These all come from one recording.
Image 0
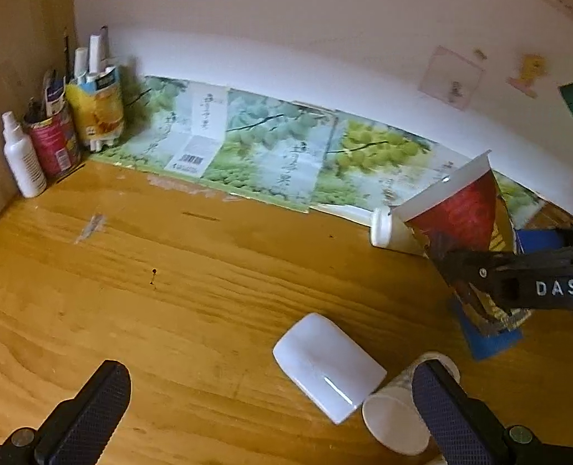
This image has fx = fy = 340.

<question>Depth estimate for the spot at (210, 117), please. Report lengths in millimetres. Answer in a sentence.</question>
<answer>Measured from the camera, the spot at (210, 117) is 487 mm away.</answer>
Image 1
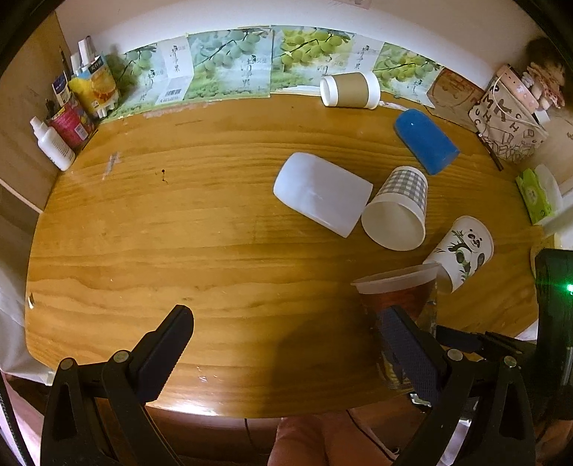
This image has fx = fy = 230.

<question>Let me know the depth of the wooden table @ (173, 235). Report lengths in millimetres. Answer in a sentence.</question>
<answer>In this image, the depth of the wooden table @ (173, 235) is roughly 234 mm.</answer>
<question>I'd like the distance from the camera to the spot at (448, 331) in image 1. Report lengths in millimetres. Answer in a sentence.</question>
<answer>The distance from the camera to the spot at (448, 331) in image 1 is 164 mm.</answer>
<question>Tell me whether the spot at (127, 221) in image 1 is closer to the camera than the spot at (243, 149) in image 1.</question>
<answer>Yes</answer>
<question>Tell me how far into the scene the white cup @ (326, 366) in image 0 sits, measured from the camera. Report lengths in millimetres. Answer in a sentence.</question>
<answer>The depth of the white cup @ (326, 366) in image 0 is 260 mm.</answer>
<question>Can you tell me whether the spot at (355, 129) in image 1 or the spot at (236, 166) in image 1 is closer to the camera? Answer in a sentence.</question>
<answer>Between the spot at (355, 129) in image 1 and the spot at (236, 166) in image 1, the one that comes first in depth is the spot at (236, 166) in image 1.</answer>
